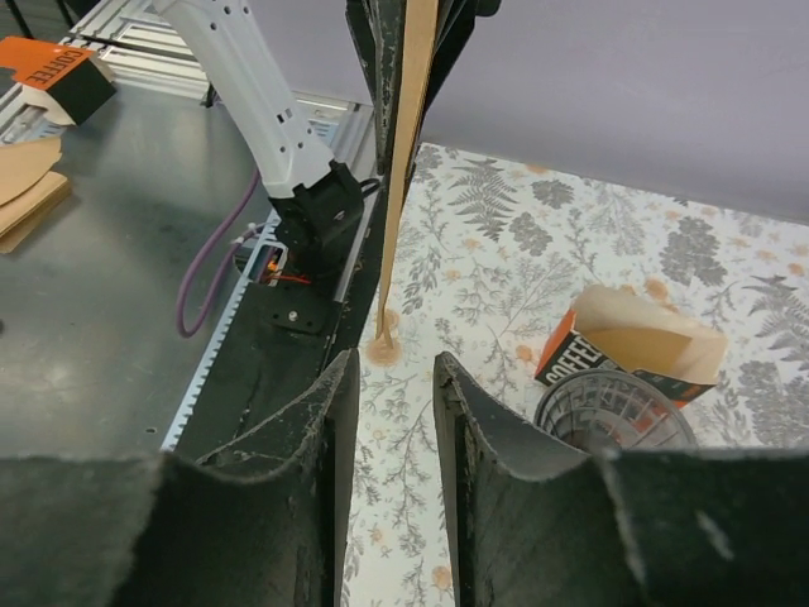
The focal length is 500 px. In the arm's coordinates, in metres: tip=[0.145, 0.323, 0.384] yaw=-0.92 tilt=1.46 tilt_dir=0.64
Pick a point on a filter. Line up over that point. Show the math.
Filter: at (594, 410)
Spot straight below the gripper: (359, 538)
Error right in the picture ≈ 0.159 m
Error up in the picture ≈ 0.060 m
Picture right, in the arm's axes = (cos(yaw), sin(yaw)) = (cos(-0.92), sin(-0.92)) = (0.606, -0.796)
Picture up, in the arm's axes = (-sin(yaw), cos(yaw)) = (0.796, 0.606)
Move = error right · picture right + error up · picture up = 0.159 · (0.606, -0.796) + 0.060 · (0.796, 0.606) = (0.144, -0.090) m
Target = tip + move = (0.145, 0.323) + (0.144, -0.090) = (0.289, 0.233) m
Length of the move = √(0.144² + (-0.090)²) = 0.170 m
Lined up before moving (within 0.02 m)? 0.170 ≥ 0.02, so no
